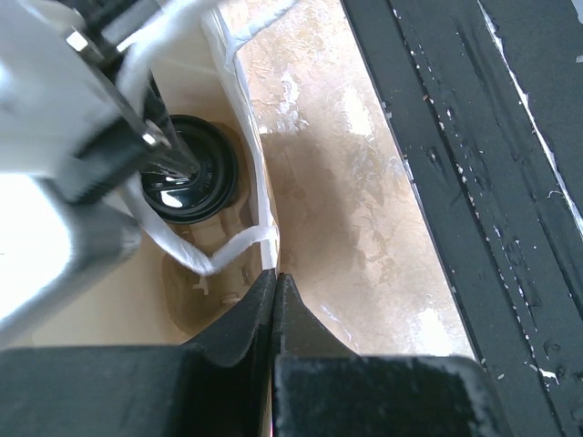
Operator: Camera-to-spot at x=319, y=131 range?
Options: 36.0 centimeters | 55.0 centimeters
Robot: 36.0 centimeters
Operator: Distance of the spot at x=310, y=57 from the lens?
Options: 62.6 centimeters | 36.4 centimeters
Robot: 36.4 centimeters
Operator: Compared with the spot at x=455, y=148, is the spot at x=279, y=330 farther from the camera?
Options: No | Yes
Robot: No
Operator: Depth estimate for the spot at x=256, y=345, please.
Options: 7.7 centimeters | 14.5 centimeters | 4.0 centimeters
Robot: 7.7 centimeters
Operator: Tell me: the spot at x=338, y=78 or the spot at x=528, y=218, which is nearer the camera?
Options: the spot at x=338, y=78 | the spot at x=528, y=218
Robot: the spot at x=528, y=218
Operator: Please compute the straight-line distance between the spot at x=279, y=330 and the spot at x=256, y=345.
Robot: 1.0 centimeters
